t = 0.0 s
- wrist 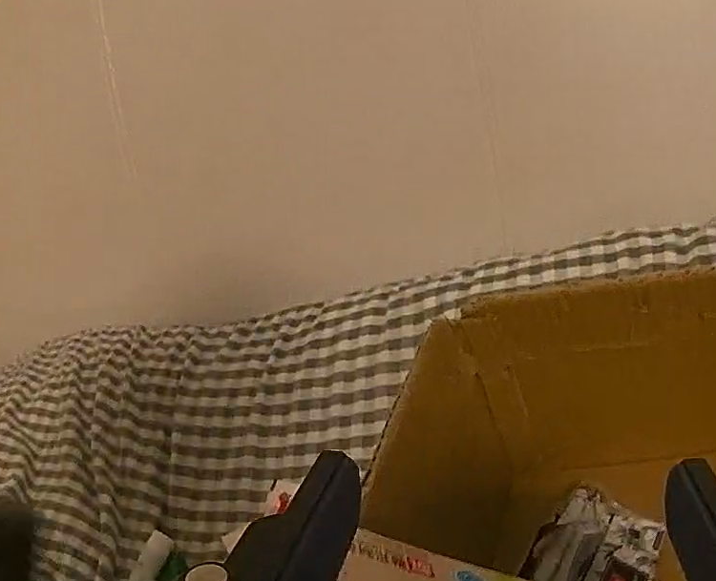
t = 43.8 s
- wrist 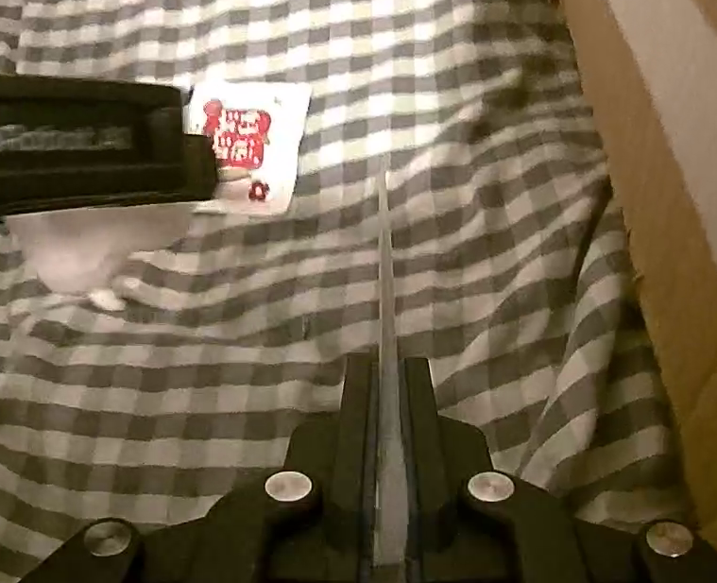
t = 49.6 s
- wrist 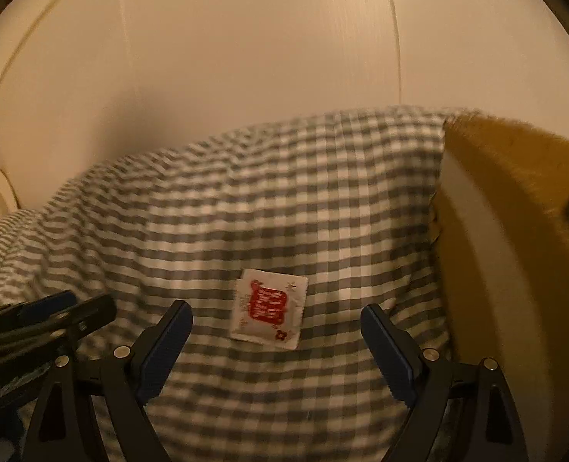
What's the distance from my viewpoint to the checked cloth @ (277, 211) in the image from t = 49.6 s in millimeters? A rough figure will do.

Its depth is about 216 mm.

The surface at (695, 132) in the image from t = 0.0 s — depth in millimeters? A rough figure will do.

410 mm or so.

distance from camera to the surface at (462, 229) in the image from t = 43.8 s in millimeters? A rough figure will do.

Roughly 201 mm from the viewpoint.

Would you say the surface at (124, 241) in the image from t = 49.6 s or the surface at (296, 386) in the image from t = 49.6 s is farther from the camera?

The farther one is the surface at (124, 241) in the image from t = 49.6 s.

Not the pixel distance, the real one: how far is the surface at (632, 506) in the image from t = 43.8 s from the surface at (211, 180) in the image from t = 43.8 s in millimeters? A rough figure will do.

Best guess: 140 mm.

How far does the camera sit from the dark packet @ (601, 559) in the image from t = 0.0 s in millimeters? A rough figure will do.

The depth is 280 mm.

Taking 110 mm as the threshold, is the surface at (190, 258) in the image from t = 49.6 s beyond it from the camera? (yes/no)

Yes.

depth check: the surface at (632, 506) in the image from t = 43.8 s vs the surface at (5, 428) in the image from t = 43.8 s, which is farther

That would be the surface at (5, 428) in the image from t = 43.8 s.

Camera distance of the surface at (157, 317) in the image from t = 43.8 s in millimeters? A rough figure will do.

It's roughly 209 mm from the lens.

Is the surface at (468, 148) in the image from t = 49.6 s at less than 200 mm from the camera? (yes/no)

Yes.

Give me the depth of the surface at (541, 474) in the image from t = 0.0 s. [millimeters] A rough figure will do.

375 mm from the camera.

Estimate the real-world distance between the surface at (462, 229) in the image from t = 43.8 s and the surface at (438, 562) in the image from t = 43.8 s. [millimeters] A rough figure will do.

Around 143 mm.

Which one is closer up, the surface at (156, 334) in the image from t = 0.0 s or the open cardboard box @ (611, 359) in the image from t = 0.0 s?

The open cardboard box @ (611, 359) in the image from t = 0.0 s sits closer.

